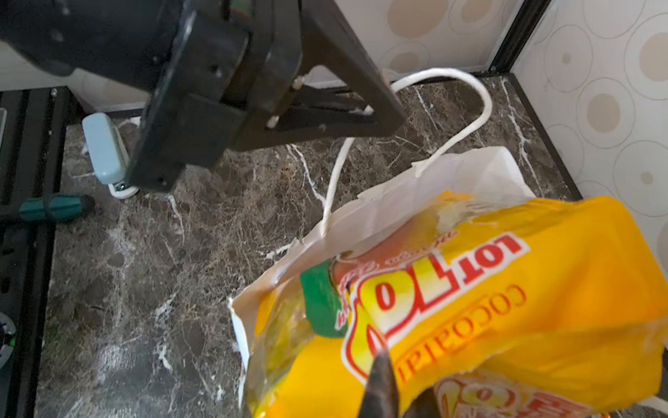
**Question:** please estimate depth for pixel (662, 2)
(in cm) Round it. Digits only.
**Answer:** 38

**Question:** What's the camera depth reading for pixel (226, 308)? (in cm) Round it. Digits only.
**Answer:** 47

**Question:** What's the z-distance of pixel (161, 284) from the camera? (in cm) Round it. Digits only.
**Answer:** 47

**Question:** Is pixel (4, 337) less than 56 centimeters from the camera?
**Answer:** Yes

**Question:** depth of pixel (86, 12)
(in cm) Round it. Digits only.
**Answer:** 11

**Question:** Is pixel (650, 142) or is pixel (151, 25) the farther one from the camera?
**Answer:** pixel (650, 142)

